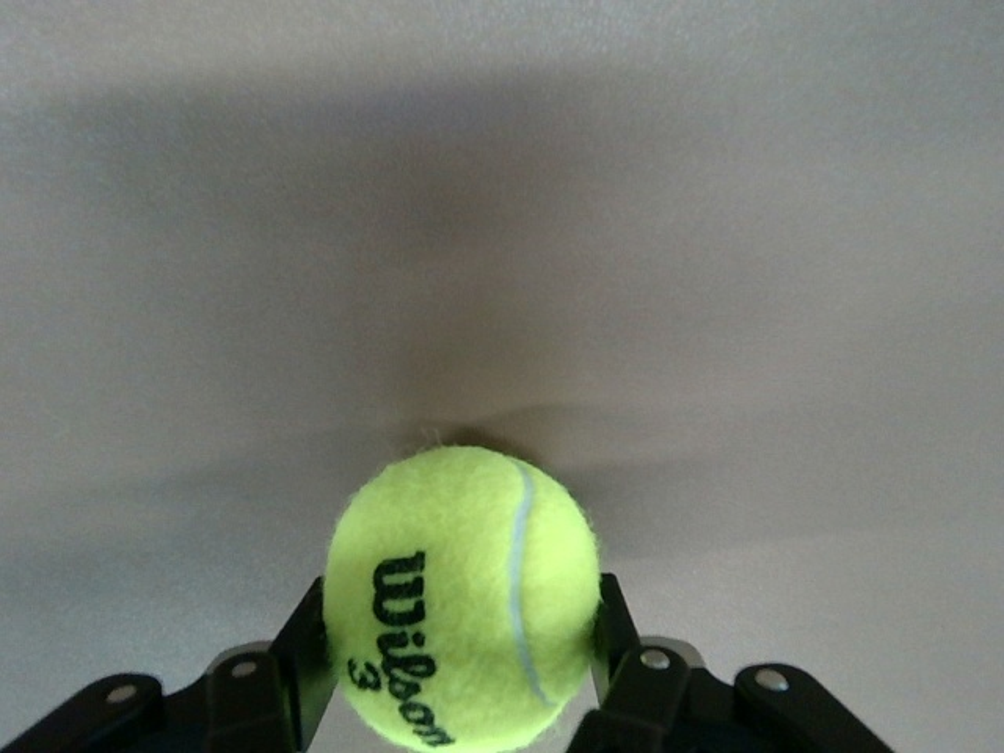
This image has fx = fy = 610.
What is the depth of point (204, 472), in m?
0.164
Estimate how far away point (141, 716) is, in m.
0.100
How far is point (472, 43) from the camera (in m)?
0.117
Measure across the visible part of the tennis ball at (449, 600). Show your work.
Physical span ≈ 5.7 cm
Edge pixels: (323, 600), (598, 600)
Apparent span = 598 − 323 = 275 px
